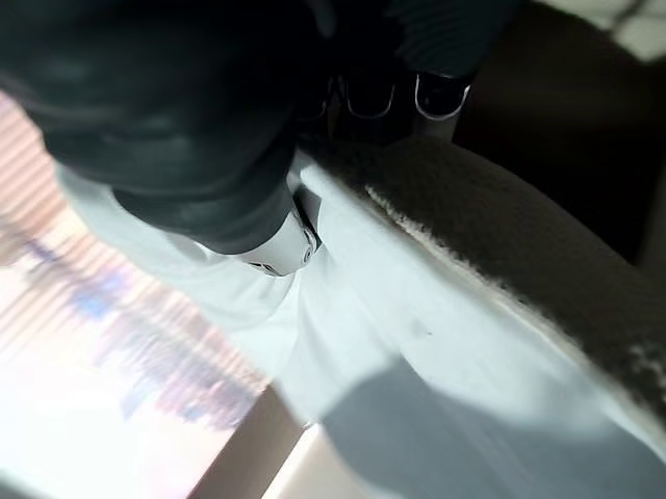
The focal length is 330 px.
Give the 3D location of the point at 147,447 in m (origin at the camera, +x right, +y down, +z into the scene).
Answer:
(-0.465, 0.497, 0.879)

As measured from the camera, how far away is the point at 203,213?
0.238ft

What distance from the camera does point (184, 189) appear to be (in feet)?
0.21

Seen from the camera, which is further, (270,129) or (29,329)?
(29,329)

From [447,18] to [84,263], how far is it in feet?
3.22

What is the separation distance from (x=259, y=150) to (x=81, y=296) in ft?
3.17

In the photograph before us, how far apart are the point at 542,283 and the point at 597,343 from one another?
17mm

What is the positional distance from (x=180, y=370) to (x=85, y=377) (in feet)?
0.73

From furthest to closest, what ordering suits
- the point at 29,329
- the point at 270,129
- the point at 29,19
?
1. the point at 29,329
2. the point at 270,129
3. the point at 29,19

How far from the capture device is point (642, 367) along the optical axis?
70 mm

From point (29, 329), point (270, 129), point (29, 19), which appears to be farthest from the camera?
point (29, 329)

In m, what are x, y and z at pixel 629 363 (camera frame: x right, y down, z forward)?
(0.066, 0.021, 0.069)

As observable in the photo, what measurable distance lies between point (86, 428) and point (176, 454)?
0.24m

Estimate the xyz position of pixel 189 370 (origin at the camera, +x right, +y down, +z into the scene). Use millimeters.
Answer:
(-368, 304, 926)

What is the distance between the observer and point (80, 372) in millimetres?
822

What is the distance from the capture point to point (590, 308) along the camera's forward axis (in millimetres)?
75

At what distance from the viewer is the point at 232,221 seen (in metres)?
0.07

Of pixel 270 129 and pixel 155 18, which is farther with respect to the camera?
pixel 270 129

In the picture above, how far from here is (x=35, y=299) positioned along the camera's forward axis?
30.93 inches

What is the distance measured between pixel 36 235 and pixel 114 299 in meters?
0.23

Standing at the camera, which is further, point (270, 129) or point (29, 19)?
point (270, 129)

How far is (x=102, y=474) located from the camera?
83.6cm

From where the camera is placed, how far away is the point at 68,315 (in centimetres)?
81.3
